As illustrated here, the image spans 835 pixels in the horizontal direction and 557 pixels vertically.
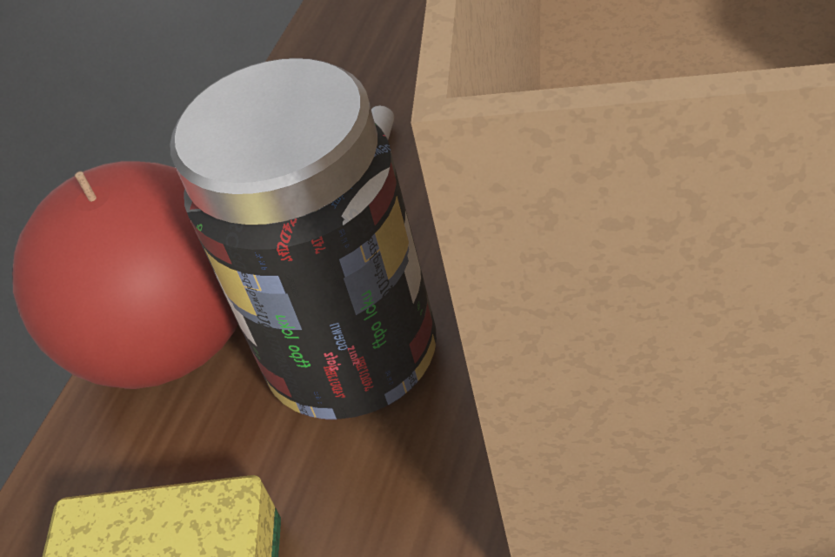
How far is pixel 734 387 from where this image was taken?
0.684ft

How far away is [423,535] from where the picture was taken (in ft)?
1.003

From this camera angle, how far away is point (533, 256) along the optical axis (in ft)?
0.606

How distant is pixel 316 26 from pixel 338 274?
0.244 metres

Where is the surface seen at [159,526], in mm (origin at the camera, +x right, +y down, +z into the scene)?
(-73, 70, 295)

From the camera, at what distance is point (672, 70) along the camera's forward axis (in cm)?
42.3

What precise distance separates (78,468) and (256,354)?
0.075 m

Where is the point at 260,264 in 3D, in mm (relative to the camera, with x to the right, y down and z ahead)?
(-42, -4, 280)

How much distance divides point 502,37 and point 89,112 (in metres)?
1.934

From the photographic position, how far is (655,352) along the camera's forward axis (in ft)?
0.663

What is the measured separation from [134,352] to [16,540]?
0.072 meters

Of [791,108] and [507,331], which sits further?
[507,331]

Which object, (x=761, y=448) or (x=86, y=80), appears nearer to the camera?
(x=761, y=448)

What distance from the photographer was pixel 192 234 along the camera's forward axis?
0.324 m

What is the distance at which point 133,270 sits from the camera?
314 mm

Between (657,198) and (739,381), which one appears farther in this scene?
(739,381)

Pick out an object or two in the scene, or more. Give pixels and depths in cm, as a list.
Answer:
- jar (308, 234): 27.4 cm

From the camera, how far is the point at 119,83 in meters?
2.116
